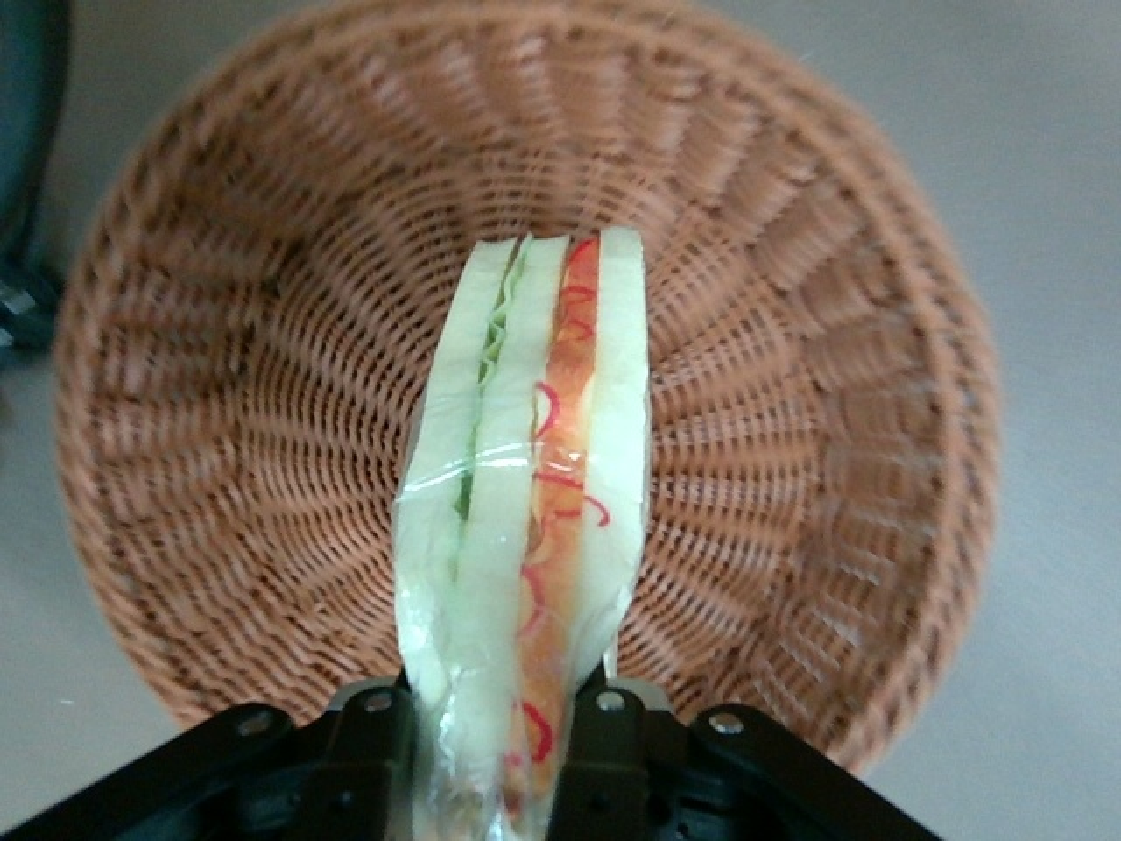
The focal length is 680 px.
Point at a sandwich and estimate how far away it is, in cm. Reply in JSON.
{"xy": [528, 524], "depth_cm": 13.1}
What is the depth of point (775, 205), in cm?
20.1
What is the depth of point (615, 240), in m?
0.176
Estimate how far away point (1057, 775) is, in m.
0.267
